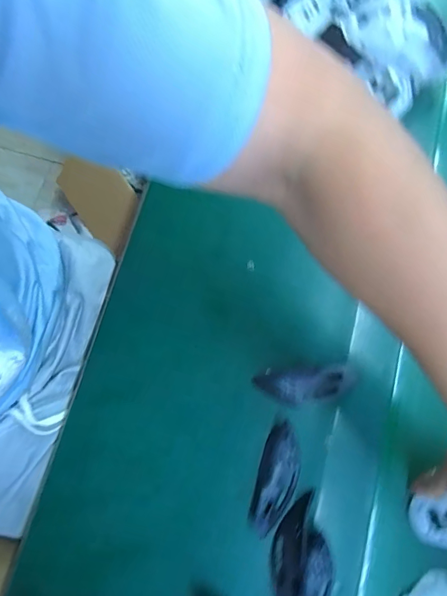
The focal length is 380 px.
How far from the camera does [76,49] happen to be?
0.160 meters

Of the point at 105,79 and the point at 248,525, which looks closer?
the point at 105,79

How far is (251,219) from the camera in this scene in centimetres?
39.7

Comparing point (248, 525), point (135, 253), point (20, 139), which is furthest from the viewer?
point (20, 139)

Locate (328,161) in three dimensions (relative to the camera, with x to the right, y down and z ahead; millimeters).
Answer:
(53, -66, 191)

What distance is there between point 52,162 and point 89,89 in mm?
1179

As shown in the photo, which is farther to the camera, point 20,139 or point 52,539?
point 20,139

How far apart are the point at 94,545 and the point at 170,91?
35.3cm

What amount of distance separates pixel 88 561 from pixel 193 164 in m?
0.337

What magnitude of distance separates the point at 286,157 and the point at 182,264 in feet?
0.731

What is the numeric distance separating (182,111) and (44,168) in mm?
1197

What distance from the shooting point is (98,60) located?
6.42 inches

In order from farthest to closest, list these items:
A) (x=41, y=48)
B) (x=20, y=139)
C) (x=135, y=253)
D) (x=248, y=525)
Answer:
(x=20, y=139), (x=135, y=253), (x=248, y=525), (x=41, y=48)

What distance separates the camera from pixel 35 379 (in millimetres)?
440

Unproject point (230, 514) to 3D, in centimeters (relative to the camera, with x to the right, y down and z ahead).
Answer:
(0.6, 19.7, 32.3)

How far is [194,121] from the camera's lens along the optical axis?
180 millimetres

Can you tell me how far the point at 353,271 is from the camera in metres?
0.227

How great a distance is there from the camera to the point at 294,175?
208 mm

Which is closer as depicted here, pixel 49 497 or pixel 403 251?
pixel 403 251

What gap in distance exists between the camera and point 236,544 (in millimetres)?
313

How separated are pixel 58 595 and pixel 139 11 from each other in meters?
0.410

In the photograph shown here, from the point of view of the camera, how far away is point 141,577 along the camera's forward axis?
0.312 meters

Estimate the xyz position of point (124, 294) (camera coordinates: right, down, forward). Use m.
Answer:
(-0.097, -0.001, 0.399)
